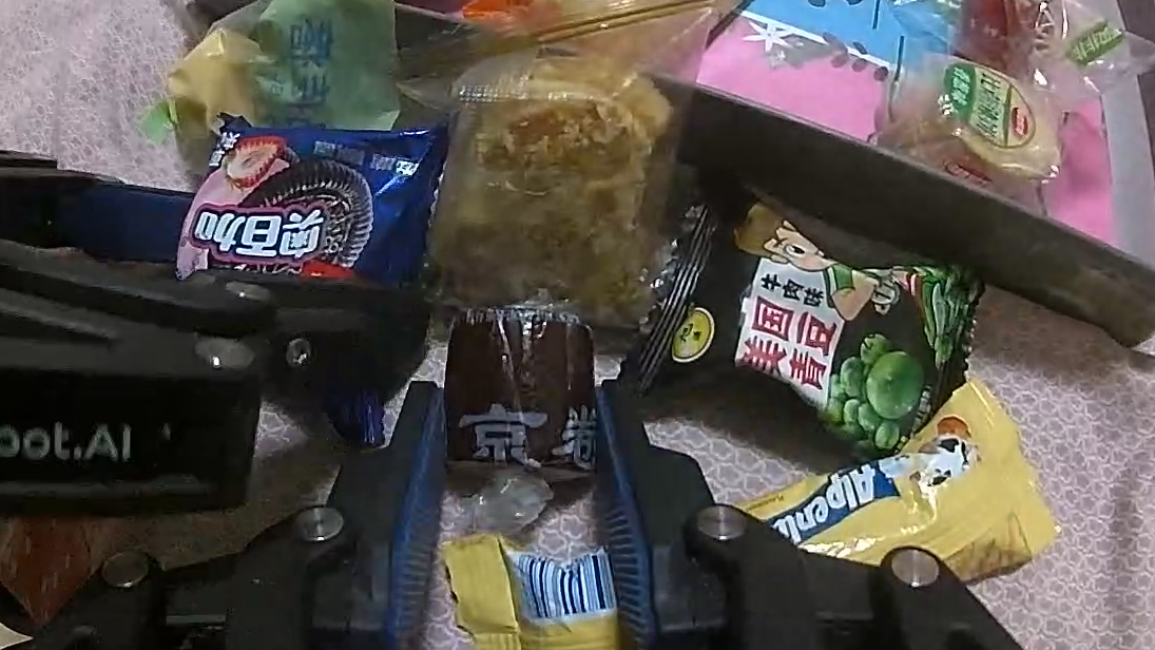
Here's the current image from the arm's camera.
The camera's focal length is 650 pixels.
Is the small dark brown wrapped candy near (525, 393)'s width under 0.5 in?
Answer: No.
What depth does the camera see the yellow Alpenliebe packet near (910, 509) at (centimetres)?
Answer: Estimated at 8.6 cm.
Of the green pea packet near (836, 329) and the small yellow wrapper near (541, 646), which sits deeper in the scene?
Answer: Looks like the green pea packet.
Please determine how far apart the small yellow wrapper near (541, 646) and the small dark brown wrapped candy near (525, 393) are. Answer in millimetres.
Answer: My estimate is 44 mm.
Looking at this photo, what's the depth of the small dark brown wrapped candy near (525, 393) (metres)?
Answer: About 0.109 m.
